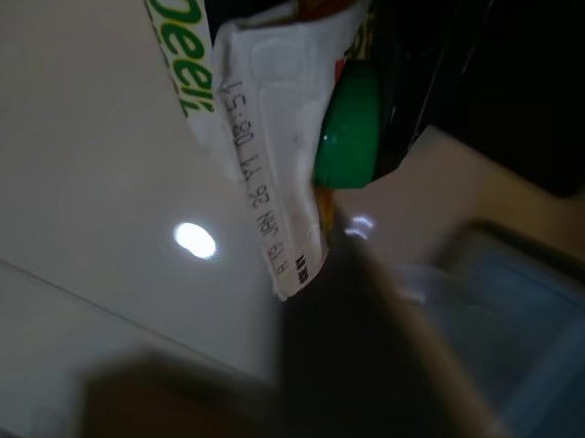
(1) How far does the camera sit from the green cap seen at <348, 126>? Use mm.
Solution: Close to 71mm.
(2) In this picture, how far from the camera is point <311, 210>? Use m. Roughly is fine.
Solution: Its depth is about 0.08m.
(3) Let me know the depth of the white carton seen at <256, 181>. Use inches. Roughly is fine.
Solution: Around 3in.
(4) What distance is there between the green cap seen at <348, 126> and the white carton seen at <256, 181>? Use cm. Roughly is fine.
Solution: Looks like 2cm.
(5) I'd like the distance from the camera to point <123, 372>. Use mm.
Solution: Approximately 776mm.
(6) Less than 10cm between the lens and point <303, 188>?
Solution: yes
